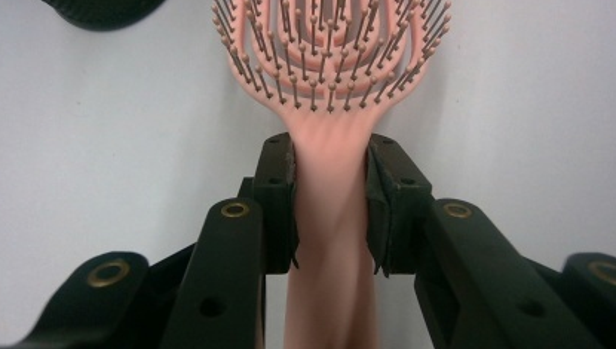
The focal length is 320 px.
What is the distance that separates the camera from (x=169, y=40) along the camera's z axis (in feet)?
0.520

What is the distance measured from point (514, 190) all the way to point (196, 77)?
0.146 metres

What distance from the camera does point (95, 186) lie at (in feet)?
0.505

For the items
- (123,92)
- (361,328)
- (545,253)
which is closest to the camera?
(361,328)

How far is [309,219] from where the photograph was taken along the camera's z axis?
86mm

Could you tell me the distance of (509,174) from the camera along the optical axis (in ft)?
0.409

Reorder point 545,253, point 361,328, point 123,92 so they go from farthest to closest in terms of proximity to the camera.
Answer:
point 123,92 > point 545,253 > point 361,328

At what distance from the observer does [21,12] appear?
0.177 m

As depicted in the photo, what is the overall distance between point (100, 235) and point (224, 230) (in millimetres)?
118

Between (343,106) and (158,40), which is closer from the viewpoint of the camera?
(343,106)

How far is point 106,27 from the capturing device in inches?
6.53

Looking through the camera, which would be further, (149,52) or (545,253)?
(149,52)

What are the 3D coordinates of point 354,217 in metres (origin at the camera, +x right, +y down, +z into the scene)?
(0.012, 0.011, 0.085)

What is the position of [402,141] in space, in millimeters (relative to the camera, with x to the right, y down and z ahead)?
(39, -13, 133)

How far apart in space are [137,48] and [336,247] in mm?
146

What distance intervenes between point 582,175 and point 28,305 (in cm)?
24.5

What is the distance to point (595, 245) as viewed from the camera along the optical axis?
0.116 m

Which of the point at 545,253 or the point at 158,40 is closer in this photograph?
the point at 545,253

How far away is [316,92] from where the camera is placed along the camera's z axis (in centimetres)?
8.8

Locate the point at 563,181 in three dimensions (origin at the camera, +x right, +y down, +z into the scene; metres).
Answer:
(0.097, 0.003, 0.121)

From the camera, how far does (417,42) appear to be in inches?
3.61

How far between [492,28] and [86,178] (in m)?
0.196

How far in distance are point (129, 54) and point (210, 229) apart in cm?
13.9
